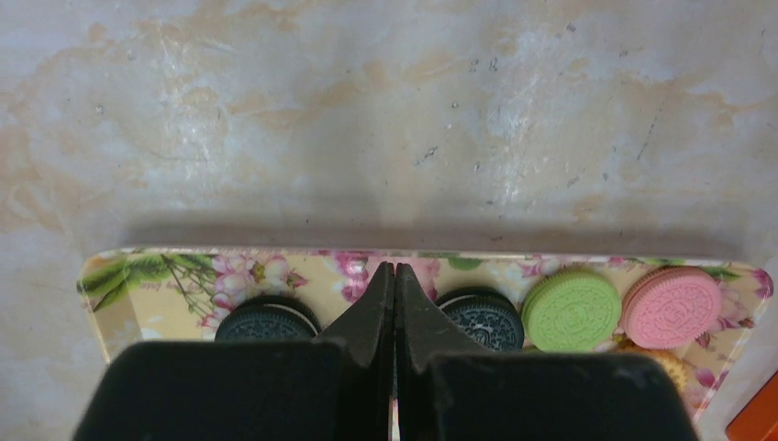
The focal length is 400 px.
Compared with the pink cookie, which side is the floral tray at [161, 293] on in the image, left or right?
left
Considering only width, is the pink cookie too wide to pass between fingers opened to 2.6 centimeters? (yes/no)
yes
